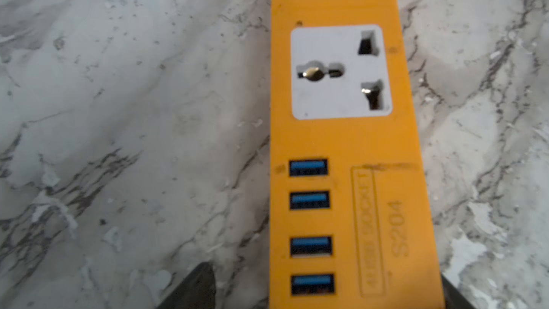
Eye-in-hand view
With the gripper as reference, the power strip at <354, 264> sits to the right.
